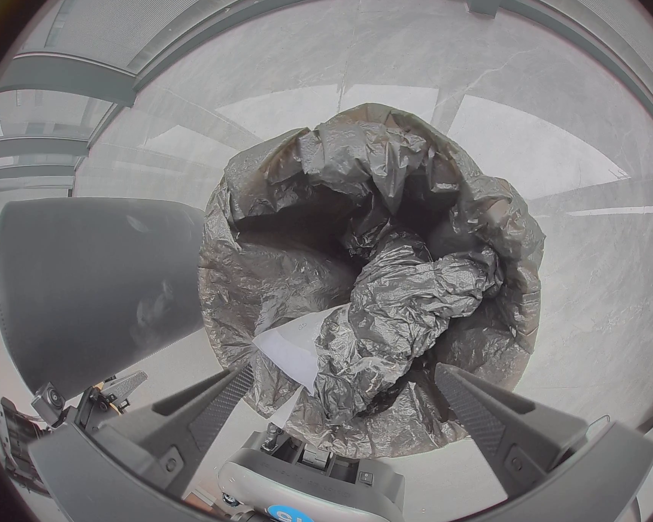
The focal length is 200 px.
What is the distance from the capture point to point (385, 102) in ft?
0.941

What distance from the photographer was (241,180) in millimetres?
96

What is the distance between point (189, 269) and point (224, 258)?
0.904 feet

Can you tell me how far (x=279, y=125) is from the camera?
1.172 feet

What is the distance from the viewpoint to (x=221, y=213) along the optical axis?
0.110m

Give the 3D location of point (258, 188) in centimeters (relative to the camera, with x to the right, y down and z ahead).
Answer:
(-3.7, -3.9, 10.1)

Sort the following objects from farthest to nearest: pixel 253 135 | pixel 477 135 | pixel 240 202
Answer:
1. pixel 253 135
2. pixel 477 135
3. pixel 240 202

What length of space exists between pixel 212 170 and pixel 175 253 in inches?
9.69

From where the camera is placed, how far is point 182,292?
310 mm

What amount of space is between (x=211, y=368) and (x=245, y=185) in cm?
63.6

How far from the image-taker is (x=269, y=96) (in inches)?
14.02

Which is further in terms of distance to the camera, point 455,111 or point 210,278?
point 455,111

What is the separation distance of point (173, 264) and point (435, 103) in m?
0.534

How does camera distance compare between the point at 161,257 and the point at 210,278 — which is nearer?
the point at 210,278

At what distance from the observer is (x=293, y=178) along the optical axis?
10.7cm

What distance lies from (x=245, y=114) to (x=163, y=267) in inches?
14.70

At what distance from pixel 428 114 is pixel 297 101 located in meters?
0.255

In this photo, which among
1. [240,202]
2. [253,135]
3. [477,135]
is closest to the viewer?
[240,202]

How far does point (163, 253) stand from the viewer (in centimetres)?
28.0

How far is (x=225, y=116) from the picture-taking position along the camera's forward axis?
400mm

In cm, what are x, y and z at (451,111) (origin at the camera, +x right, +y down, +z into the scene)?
(20.8, -26.0, 25.0)

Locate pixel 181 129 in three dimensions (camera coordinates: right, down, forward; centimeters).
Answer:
(-44.9, -40.4, 45.9)

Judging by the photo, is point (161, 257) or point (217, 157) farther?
point (217, 157)
